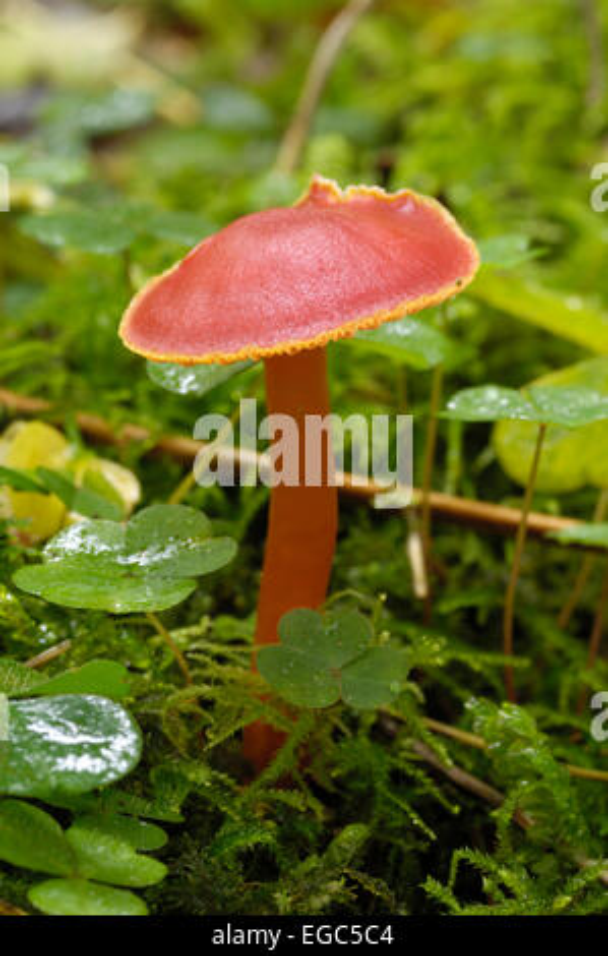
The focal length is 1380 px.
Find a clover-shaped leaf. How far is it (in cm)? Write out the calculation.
Position in the image: (129, 562)
Endpoints: (15, 582), (232, 542)
Size in the image = √((232 - 15)² + (582 - 542)²) = 221 px
Actual size ≈ 2.4 cm
Distance = focal length × actual size / size in the image = 1380 × 2.4 / 221 = 15.0 cm
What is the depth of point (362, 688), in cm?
14.8
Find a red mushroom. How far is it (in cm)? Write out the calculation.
Position in the image: (291, 332)
Endpoints: (251, 759), (332, 186)
Size in the image = √((332 - 251)² + (759 - 186)²) = 579 px
Actual size ≈ 6.0 cm
Distance = focal length × actual size / size in the image = 1380 × 6.0 / 579 = 14.3 cm
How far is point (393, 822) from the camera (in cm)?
15.8
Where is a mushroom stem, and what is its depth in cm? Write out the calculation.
Position in the image: (293, 519)
Endpoints: (261, 767), (310, 352)
Size in the image = √((310 - 261)² + (767 - 352)²) = 418 px
Actual size ≈ 4.8 cm
Distance = focal length × actual size / size in the image = 1380 × 4.8 / 418 = 15.8 cm
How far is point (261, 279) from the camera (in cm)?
14.0
